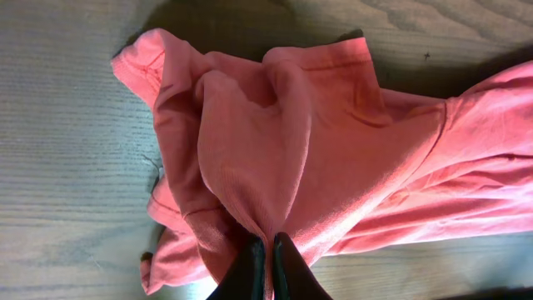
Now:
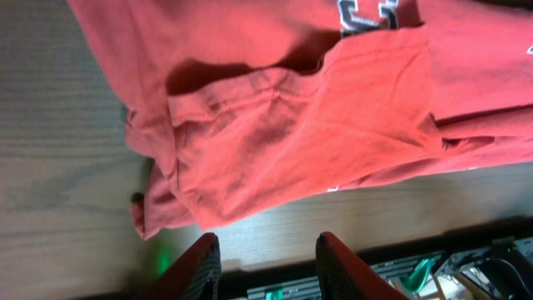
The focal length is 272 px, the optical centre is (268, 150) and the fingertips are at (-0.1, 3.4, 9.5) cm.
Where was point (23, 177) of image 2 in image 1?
[60, 236]
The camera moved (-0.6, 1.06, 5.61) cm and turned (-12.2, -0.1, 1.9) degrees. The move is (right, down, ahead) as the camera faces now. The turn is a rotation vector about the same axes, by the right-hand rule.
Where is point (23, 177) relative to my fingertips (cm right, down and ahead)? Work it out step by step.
Same point in image 1: (60, 236)
Lens distortion: small
With the camera's turn undone = (60, 236) rotated by (12.2, 0.1, -1.9) degrees = (72, 182)
Parallax in x = 72 - 23 = 49 px
Pixels from centre = 72 - 268 = -196 px
Depth = (focal length * move right - pixels from centre * move ahead) / parallax = (272 * (-0.6) - (-196) * 5.61) / 49 = (-163.2 - (-1099.56)) / 49 = 936.36 / 49 = 19.1 cm
Right of the camera ≈ -17.5 cm
Down from the camera ≈ 2.0 cm
From the fingertips = (right, down, depth) - fingertips = (-17.5, 2.0, 19.1) - (-0.1, 3.4, 9.5) = (-17.4, -1.4, 9.6) cm
Would the fingertips close on that exact spot? no
